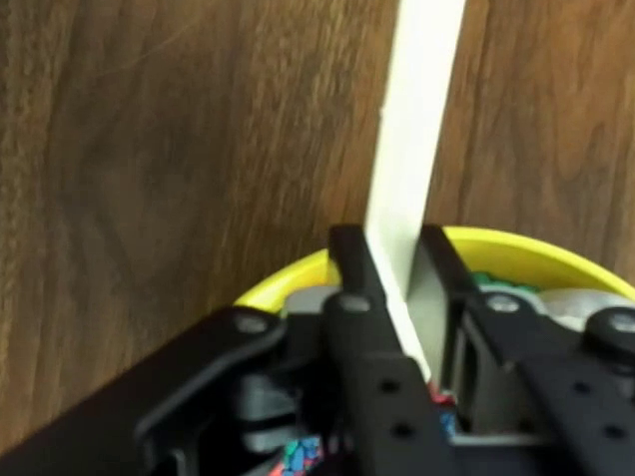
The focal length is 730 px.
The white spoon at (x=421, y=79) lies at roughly 5.5 inches from the camera.
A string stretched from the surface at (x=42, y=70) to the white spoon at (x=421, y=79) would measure 6.4 inches.
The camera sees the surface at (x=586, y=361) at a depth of 4.3 inches.
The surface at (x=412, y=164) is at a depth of 6.0 inches.
